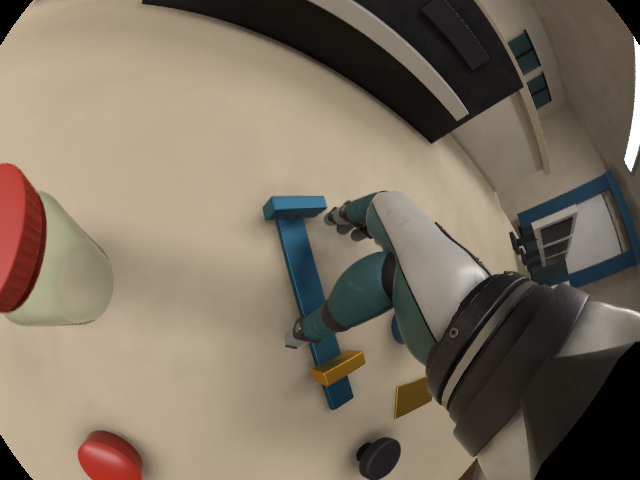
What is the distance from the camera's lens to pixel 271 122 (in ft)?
0.866

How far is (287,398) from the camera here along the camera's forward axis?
171 mm

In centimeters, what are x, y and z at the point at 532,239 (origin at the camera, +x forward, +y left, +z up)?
(137.0, -188.4, 0.4)

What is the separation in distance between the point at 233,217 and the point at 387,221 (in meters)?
0.146

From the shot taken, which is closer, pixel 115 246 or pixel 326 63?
pixel 115 246

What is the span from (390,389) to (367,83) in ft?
2.024

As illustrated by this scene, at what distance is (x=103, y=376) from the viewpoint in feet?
0.301

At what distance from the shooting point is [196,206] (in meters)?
0.182

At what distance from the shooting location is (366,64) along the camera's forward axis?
40.3cm

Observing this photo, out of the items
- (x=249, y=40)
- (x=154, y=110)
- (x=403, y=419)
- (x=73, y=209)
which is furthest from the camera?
(x=249, y=40)

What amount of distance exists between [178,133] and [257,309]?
7.79 inches

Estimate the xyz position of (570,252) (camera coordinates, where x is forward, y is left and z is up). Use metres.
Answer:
(1.903, -3.845, -0.192)

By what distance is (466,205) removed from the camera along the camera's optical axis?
63.3cm

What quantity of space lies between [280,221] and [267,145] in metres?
0.102

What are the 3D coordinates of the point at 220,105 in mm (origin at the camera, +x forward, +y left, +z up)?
(227, 124, 167)

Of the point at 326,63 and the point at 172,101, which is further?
the point at 326,63

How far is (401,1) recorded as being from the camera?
0.242 metres

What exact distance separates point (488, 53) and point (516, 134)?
81.6 cm

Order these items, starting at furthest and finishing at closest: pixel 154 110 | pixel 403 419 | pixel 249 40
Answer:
pixel 249 40, pixel 403 419, pixel 154 110

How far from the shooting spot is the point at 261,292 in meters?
0.194

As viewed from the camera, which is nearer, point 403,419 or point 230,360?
point 230,360

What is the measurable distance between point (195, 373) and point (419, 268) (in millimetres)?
177

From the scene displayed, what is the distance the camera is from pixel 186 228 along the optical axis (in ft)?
0.564
